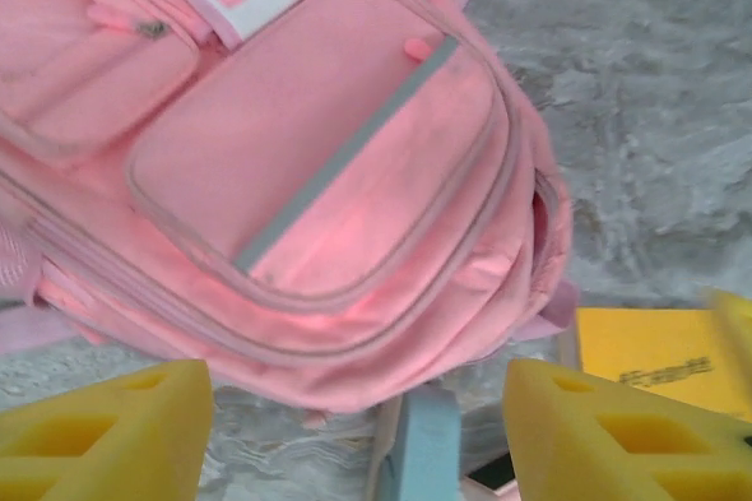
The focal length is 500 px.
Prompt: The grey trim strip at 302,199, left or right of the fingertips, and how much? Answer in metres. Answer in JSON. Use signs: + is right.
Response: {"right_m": -0.03}

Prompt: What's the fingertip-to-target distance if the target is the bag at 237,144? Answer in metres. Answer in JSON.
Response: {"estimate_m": 0.19}

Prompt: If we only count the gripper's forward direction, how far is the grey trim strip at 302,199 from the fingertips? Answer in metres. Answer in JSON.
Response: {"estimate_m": 0.16}

